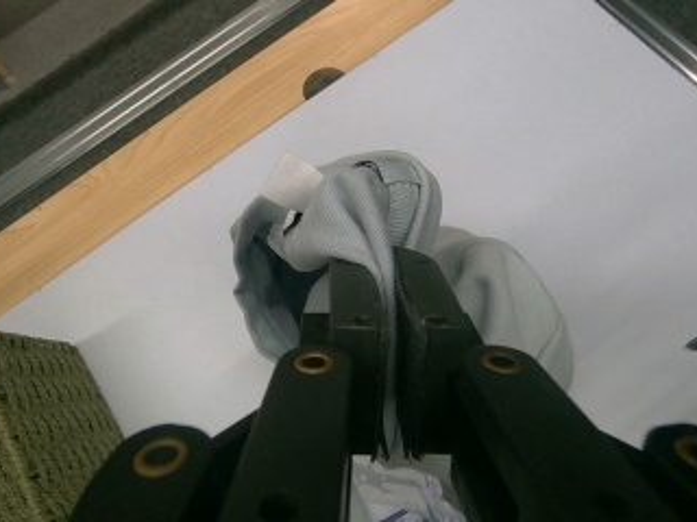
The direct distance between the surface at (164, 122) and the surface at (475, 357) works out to 492 mm.
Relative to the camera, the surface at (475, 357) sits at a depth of 74 mm.
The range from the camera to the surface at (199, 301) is 418 mm.
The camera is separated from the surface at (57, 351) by 391 mm.
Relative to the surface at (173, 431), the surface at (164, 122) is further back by 428 mm.
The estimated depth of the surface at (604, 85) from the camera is 423 mm.
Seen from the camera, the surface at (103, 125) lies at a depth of 1143 mm.
